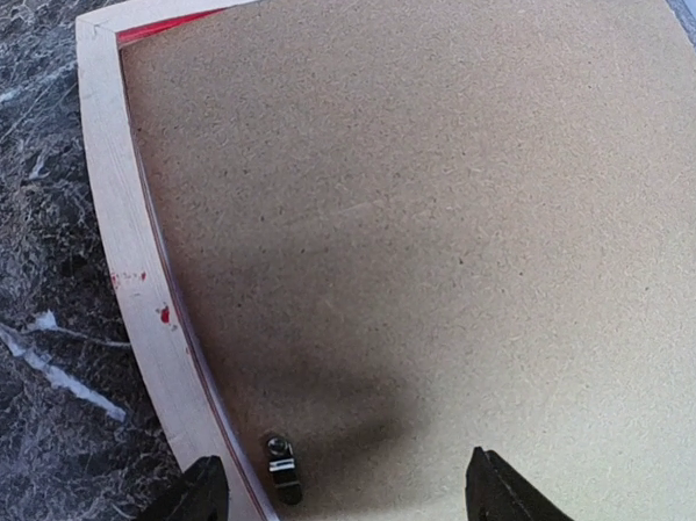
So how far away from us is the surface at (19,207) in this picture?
10.7cm
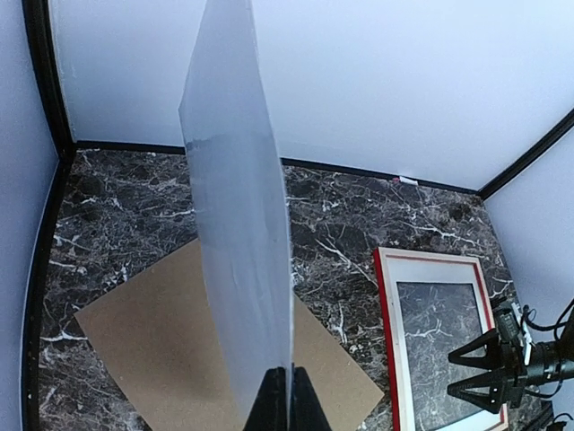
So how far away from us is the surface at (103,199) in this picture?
46.1cm
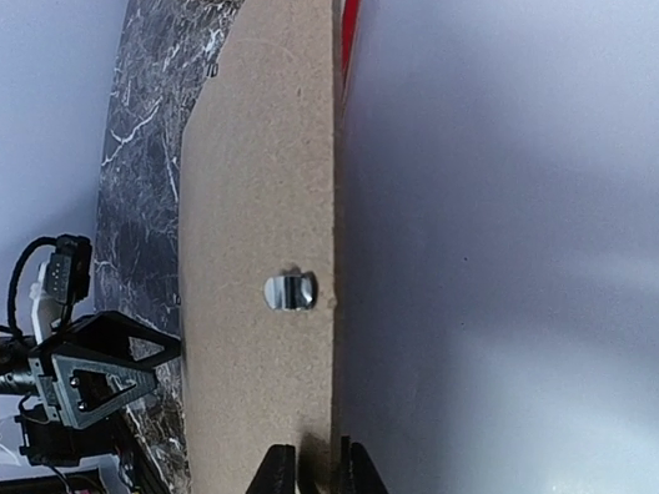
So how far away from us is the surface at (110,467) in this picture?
62.4cm
